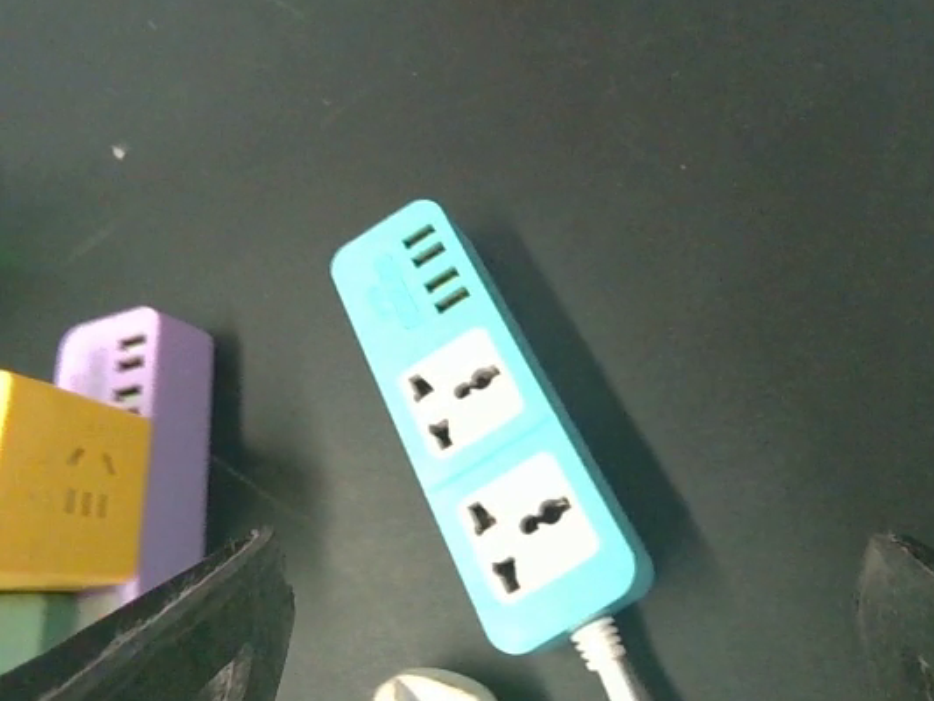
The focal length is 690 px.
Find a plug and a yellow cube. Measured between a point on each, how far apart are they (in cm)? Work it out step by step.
Plug: at (547, 551), depth ≈ 20.0 cm
Yellow cube: at (72, 451), depth ≈ 21.8 cm
Gap in the image plane ≈ 15.5 cm
Depth gap = 21.8 - 20.0 = 1.8 cm
Straight-line distance = sqrt(gap in the image plane^2 + depth gap^2) = sqrt(15.5^2 + 1.8^2) = 15.6 cm
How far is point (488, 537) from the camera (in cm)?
20.6
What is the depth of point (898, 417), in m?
0.216
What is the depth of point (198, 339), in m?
0.291
